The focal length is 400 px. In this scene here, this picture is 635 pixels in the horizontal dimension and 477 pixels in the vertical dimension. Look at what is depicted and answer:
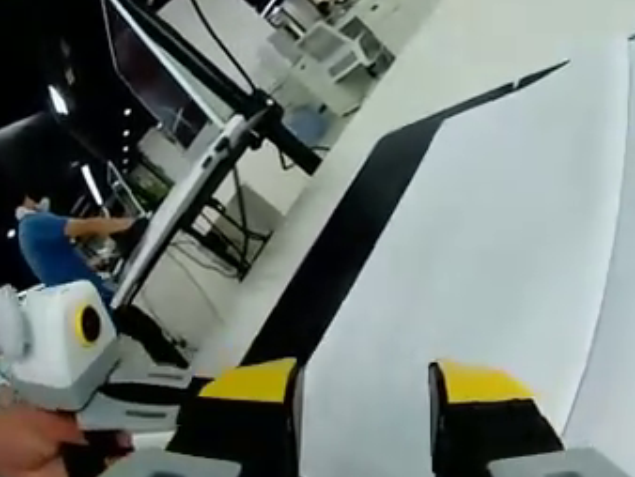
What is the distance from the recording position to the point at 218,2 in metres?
4.071

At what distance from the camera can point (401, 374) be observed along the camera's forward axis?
0.183 meters

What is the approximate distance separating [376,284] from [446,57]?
33.9cm

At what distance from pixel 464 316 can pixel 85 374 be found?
216 millimetres

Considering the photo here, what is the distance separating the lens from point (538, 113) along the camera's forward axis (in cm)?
21.5

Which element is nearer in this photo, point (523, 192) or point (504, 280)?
point (504, 280)

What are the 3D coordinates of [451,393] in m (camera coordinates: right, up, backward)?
(0.033, -0.040, -0.092)

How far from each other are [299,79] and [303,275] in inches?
137.31

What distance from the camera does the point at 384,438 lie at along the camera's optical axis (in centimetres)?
16.2

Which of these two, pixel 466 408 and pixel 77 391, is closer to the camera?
pixel 466 408

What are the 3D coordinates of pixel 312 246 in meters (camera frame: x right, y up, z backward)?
(-0.005, -0.008, -0.387)

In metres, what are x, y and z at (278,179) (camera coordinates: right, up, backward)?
(-0.199, 0.300, -2.017)

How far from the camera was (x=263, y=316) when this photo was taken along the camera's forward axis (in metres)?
0.374

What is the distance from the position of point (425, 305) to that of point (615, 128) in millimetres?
135

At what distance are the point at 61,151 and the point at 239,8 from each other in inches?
141.84

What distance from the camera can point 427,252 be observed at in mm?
230

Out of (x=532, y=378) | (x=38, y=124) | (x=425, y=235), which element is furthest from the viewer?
(x=38, y=124)

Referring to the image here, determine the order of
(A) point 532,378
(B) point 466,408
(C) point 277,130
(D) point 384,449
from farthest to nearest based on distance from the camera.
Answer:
(C) point 277,130, (D) point 384,449, (A) point 532,378, (B) point 466,408

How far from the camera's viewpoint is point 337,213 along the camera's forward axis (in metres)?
0.391

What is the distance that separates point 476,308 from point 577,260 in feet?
0.171

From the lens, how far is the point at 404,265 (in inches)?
9.50

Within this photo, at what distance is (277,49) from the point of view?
3.480m

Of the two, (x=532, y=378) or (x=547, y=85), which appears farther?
(x=547, y=85)
